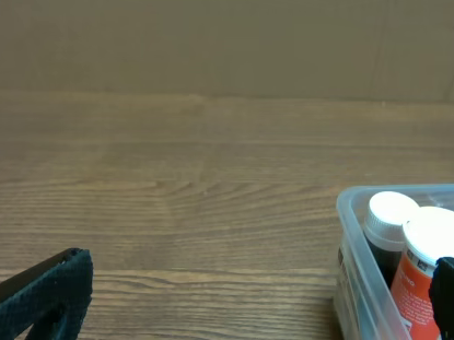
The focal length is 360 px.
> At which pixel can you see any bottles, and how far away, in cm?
(443, 242), 15 centimetres
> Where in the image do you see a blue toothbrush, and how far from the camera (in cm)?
There isn't a blue toothbrush in this view.
